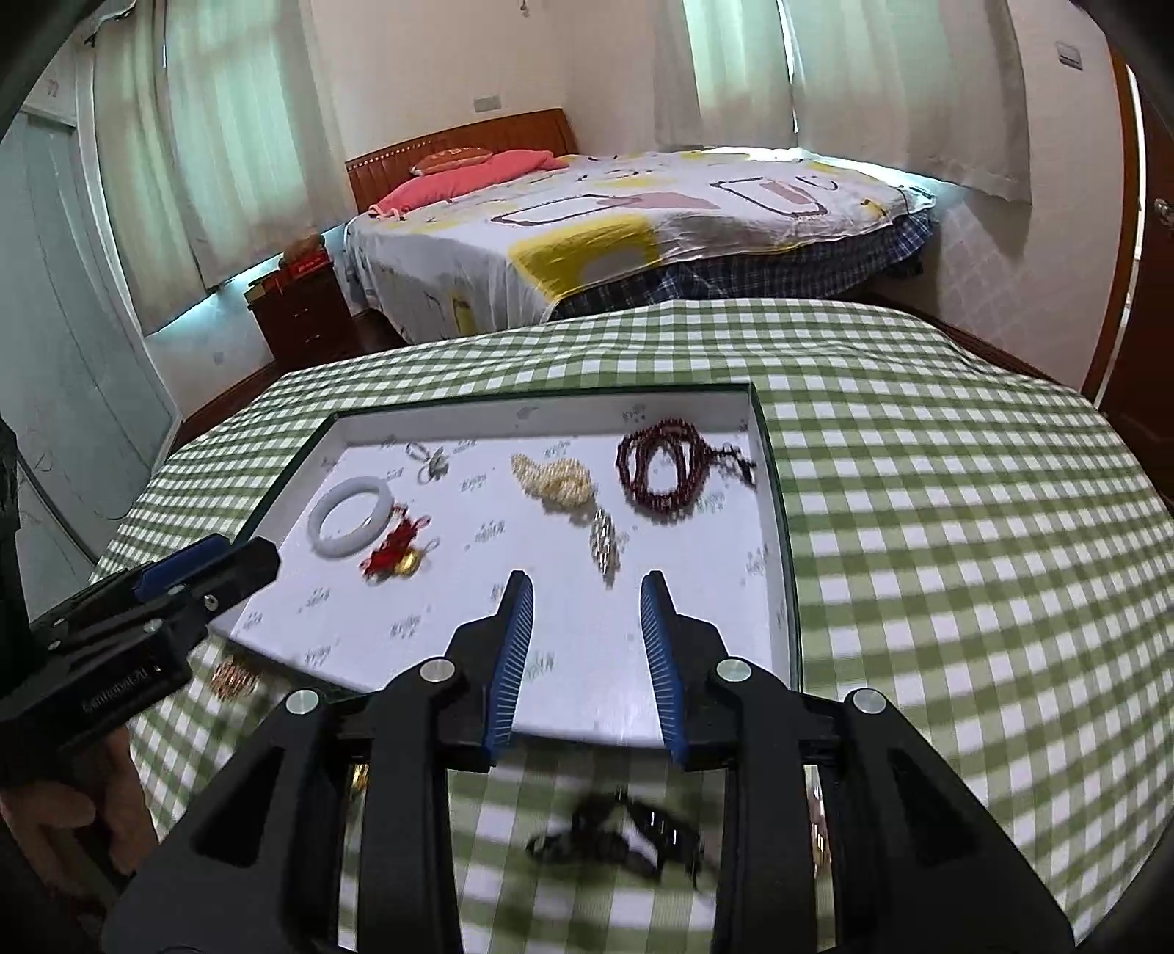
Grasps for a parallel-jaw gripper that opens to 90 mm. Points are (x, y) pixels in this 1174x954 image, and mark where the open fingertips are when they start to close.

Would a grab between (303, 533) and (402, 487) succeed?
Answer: Yes

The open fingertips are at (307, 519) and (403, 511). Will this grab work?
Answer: Yes

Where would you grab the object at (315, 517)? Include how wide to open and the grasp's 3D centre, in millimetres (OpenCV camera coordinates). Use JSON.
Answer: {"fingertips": [[305, 528], [403, 501]], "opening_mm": 86, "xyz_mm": [-166, 30, 288]}

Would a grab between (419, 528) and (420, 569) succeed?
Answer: Yes

